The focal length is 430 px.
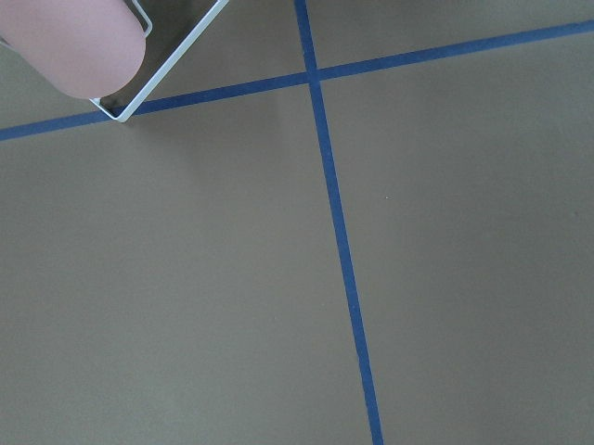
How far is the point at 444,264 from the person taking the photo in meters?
0.385

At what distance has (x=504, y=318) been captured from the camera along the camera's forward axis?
1.271 feet

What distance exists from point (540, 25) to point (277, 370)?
1.250 feet

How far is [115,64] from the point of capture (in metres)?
0.292

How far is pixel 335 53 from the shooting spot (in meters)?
0.374

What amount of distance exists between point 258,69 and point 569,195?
29.5 centimetres

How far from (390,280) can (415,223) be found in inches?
2.17

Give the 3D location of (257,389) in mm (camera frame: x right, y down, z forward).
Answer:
(-36, 150, 392)

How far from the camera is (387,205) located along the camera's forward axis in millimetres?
382

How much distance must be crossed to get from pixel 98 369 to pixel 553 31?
0.502m

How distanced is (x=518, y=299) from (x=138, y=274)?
340 millimetres

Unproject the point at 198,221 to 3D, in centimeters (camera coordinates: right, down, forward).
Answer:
(-8.8, -0.3, 38.3)

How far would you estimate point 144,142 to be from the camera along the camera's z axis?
0.379m

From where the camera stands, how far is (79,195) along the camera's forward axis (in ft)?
1.253

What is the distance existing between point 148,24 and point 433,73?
0.246 metres

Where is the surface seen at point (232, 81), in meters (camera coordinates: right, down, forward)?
(-0.056, -0.125, 0.375)

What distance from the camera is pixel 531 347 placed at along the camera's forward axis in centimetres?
38.9

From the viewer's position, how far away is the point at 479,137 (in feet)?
1.239
